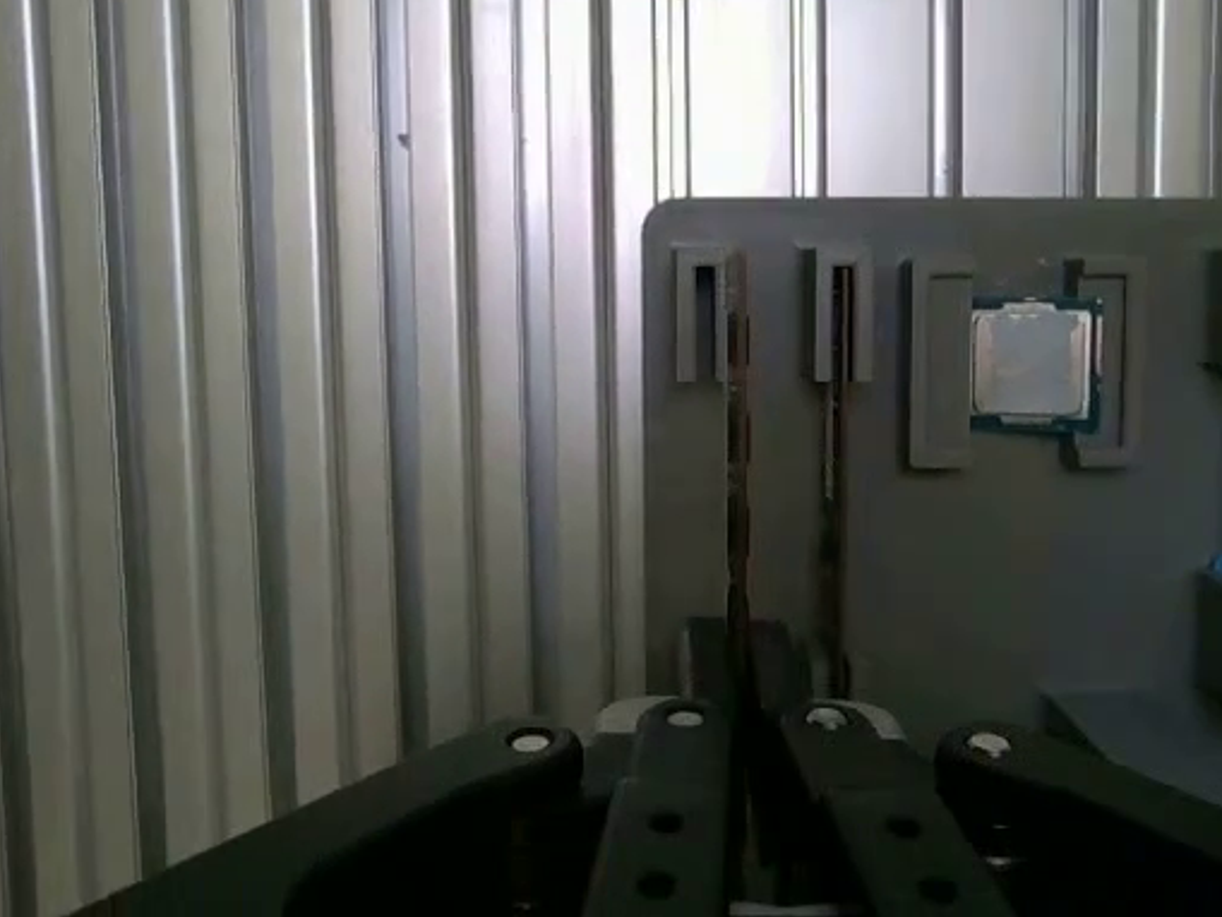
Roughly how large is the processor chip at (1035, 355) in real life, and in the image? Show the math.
Real size: about 3.6 cm
Endpoints: (1035, 301), (1035, 430)
Apparent size = 430 - 301 = 129 px
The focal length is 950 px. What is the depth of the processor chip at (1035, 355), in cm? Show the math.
Distance from the camera = focal length * real size / apparent size = 950 * 3.6 / 129 = 26.5 cm
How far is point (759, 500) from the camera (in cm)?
26.8
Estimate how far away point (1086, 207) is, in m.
0.264
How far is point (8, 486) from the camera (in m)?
0.275
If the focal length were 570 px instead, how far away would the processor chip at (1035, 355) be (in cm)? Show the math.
Distance from the camera = focal length * real size / apparent size = 570 * 3.6 / 129 = 15.9 cm
